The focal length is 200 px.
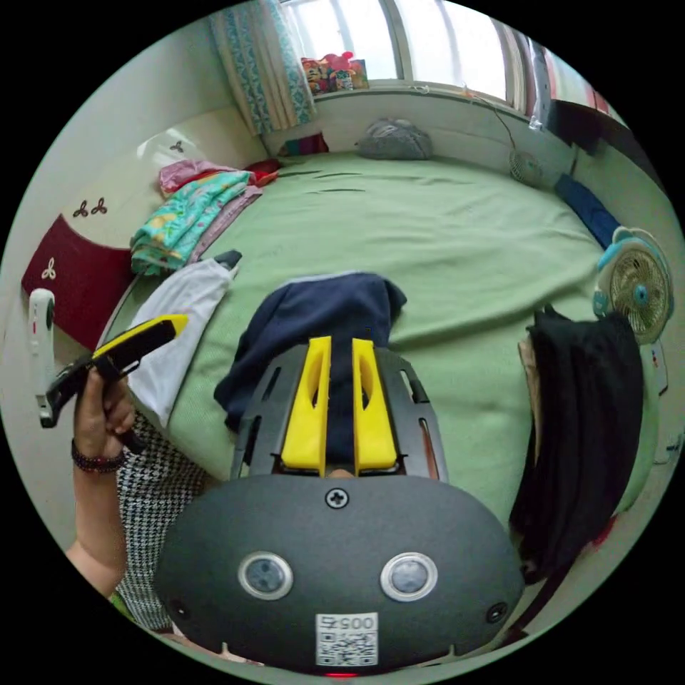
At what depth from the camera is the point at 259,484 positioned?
4.6 cm

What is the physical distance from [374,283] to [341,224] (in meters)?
0.284

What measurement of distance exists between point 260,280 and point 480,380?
1.483 feet

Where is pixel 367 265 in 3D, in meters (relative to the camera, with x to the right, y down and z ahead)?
(0.043, -0.161, 0.377)

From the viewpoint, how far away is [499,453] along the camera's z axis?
200 mm

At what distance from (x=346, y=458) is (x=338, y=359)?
0.415 ft

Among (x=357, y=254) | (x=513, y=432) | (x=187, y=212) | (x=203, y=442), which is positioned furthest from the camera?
(x=187, y=212)

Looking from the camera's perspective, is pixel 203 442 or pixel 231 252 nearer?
pixel 203 442

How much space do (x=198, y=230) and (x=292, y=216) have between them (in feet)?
1.106

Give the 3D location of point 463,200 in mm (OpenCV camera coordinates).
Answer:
(393, -482, 491)

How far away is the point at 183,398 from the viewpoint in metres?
0.319

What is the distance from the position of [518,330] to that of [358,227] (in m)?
0.415

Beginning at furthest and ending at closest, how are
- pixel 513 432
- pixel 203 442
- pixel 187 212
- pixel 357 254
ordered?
pixel 187 212 > pixel 357 254 > pixel 203 442 > pixel 513 432

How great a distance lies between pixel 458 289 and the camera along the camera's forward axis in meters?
0.326

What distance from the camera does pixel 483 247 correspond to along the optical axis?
35.9cm

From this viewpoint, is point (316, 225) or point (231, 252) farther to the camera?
point (316, 225)

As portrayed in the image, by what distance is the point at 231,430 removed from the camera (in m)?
0.285

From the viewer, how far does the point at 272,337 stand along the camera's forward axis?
27.3 cm

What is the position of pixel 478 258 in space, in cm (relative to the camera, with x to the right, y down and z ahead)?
(28.5, -18.6, 34.7)

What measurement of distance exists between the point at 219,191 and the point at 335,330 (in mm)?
760

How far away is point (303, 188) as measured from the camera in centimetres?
66.5

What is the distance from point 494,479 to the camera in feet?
0.609

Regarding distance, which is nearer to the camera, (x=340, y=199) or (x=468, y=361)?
(x=468, y=361)
